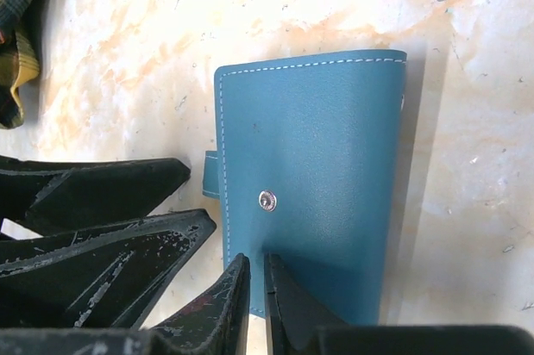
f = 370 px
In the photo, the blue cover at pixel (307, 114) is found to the right of the gripper.
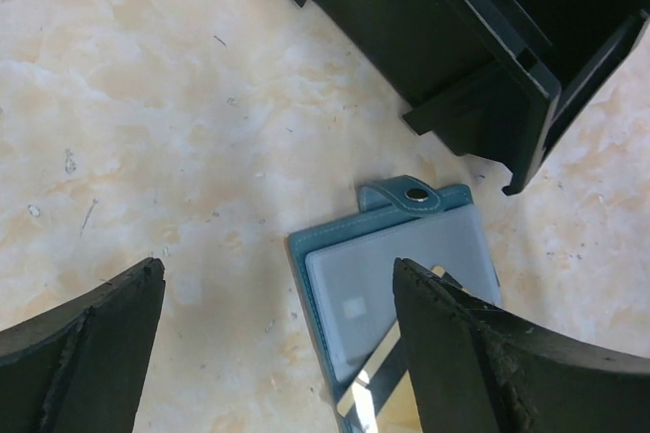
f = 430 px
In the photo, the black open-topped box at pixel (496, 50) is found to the right of the gripper.
